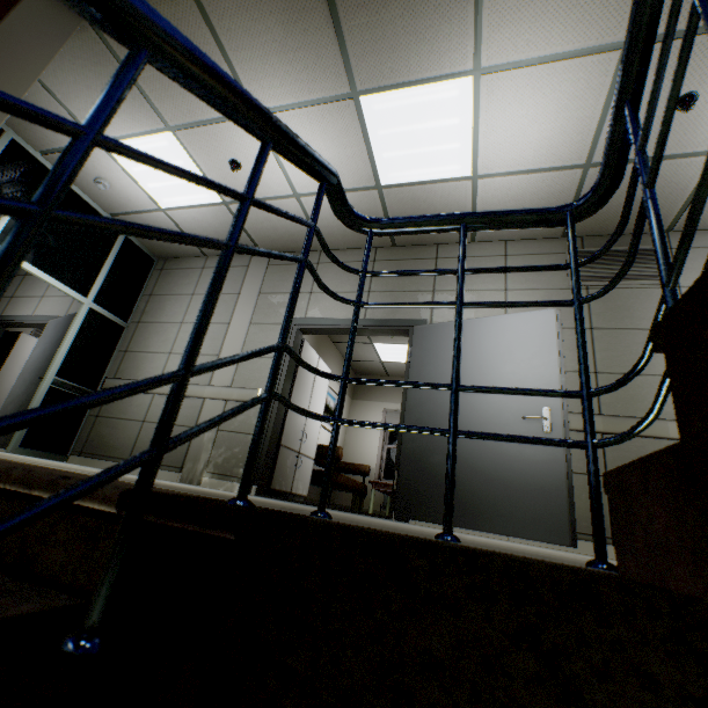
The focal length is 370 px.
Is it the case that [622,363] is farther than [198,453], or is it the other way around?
[198,453]

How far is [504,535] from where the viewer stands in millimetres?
3267

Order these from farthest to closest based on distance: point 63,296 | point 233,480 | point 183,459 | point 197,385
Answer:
point 63,296, point 197,385, point 183,459, point 233,480

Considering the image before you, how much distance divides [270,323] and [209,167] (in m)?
1.96

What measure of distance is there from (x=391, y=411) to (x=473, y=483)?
5929 mm

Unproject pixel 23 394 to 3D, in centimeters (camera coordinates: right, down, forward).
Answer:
(-467, 57, 524)

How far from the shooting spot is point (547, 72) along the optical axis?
9.21 ft

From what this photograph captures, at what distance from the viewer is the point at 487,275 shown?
4.39m

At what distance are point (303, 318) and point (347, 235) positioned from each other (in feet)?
4.04

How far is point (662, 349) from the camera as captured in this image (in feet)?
1.76

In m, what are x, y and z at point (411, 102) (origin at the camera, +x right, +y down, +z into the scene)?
(0.50, -2.17, 3.17)

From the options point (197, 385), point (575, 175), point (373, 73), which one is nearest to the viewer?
point (373, 73)

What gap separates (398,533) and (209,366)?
1.63ft

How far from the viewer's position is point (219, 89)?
2.02ft

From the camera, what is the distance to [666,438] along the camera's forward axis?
10.6 ft

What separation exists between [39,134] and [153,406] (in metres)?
3.36

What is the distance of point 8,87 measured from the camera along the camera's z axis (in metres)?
2.46

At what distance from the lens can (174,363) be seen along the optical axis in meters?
5.11

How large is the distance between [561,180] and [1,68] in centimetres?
453

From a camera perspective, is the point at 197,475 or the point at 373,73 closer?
the point at 373,73

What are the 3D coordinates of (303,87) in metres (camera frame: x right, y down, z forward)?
(-0.44, -2.32, 3.19)

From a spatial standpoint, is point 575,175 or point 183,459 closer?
point 575,175

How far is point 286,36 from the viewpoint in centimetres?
286
